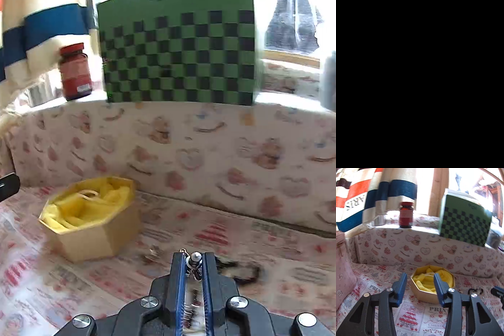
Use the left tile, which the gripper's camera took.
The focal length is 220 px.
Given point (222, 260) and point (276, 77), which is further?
point (276, 77)

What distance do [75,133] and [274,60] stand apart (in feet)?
1.106

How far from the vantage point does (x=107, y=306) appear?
0.165 meters

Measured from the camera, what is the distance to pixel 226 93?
199 mm

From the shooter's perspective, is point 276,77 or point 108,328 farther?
point 276,77

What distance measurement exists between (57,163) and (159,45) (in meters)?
0.325

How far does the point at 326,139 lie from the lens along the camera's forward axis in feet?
0.616

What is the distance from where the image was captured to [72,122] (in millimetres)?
345

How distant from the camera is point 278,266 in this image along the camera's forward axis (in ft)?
0.610

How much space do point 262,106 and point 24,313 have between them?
0.319 meters

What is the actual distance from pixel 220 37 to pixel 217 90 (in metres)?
0.052

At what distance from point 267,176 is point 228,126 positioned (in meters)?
0.074

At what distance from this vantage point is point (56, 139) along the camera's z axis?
38.4cm

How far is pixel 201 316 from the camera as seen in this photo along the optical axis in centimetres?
15.3

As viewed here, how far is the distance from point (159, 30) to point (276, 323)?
0.789ft

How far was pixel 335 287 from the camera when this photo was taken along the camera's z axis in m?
0.148

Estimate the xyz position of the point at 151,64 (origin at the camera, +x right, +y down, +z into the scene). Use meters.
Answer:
(-0.019, -0.109, 0.216)

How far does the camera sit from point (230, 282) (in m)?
0.082

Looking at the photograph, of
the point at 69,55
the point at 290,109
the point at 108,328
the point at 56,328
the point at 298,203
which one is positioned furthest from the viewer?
the point at 69,55

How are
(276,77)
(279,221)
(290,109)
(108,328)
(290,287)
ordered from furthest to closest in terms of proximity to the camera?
(276,77)
(279,221)
(290,109)
(290,287)
(108,328)

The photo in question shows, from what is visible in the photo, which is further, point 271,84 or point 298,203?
point 271,84

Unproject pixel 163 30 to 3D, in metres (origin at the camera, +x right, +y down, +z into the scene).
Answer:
(-0.008, -0.138, 0.191)

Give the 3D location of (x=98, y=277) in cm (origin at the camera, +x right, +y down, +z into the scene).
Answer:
(-7.3, 10.7, 19.6)
